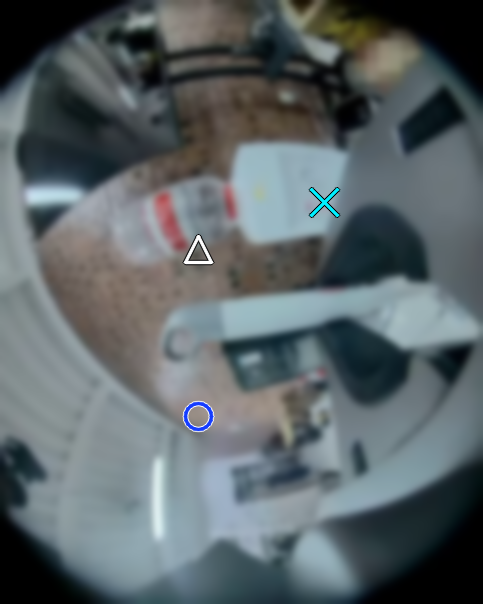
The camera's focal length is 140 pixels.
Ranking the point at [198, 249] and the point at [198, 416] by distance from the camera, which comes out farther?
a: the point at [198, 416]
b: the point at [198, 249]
a
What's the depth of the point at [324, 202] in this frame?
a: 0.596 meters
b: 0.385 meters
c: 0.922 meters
b
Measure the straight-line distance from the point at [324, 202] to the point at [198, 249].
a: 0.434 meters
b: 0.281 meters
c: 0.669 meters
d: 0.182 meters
c
